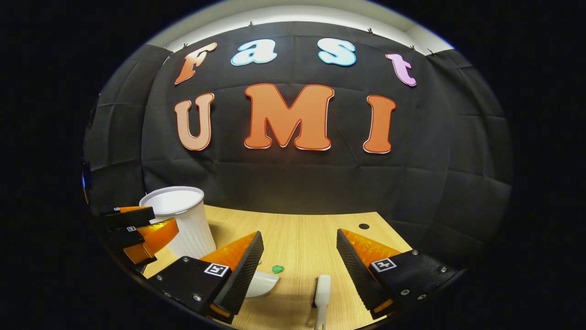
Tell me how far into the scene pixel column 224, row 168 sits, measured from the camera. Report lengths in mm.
Its depth is about 610 mm.
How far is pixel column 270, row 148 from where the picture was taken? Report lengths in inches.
About 22.3 in from the camera.
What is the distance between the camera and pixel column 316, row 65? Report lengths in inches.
About 18.2 in from the camera.
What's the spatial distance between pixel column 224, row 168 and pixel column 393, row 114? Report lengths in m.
About 0.817 m, straight-line.
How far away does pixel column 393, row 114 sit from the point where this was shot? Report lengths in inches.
20.0 in or so.
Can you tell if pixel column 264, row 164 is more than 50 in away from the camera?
no
